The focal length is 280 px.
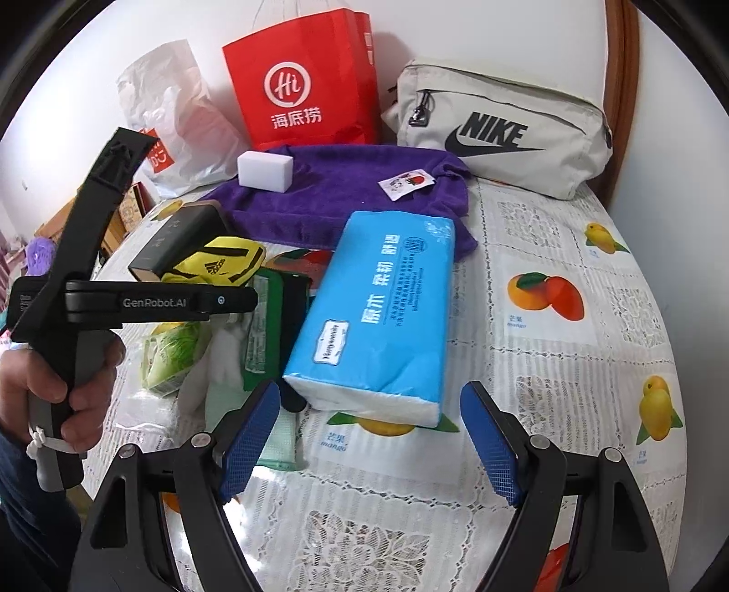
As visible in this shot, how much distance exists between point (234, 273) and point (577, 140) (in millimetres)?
462

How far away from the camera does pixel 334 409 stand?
17.7 cm

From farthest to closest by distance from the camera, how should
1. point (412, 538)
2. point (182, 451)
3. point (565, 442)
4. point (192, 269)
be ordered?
point (192, 269)
point (565, 442)
point (412, 538)
point (182, 451)

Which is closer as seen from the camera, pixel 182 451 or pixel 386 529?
pixel 182 451

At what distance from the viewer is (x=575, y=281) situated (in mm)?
232

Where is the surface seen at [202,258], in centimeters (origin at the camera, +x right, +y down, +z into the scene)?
(-15.1, -4.6, 21.8)

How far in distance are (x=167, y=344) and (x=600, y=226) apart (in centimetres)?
53.0

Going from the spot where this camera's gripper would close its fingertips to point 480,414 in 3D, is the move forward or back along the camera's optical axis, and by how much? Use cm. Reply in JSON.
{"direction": "back", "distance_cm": 3.7}

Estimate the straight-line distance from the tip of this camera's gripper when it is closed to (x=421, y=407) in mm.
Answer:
32

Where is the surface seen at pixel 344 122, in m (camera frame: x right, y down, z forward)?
(-0.041, -0.297, 0.372)

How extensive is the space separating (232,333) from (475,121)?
390mm

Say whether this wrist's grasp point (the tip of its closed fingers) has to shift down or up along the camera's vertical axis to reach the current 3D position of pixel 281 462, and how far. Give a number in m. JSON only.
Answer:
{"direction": "down", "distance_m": 0.060}

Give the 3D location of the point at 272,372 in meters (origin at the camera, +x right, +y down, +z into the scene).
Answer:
(-0.069, 0.044, 0.186)

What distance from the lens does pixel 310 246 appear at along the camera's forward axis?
0.962 ft

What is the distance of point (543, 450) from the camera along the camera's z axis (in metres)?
0.064

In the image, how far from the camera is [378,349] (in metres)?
0.147

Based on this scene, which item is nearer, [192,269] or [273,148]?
[192,269]

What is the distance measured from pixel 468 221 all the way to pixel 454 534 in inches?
11.85

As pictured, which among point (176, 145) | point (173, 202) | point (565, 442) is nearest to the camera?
point (565, 442)

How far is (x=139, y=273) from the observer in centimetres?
23.2

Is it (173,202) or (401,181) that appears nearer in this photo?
(401,181)

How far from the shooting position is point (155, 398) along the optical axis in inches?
7.77

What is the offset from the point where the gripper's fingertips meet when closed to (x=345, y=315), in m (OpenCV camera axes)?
(-0.016, -0.033, 0.034)

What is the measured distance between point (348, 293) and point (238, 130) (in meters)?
0.519

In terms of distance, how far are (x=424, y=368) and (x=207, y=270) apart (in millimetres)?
193

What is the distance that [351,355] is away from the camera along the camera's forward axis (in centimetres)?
14.8

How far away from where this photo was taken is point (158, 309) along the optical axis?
10.8 centimetres
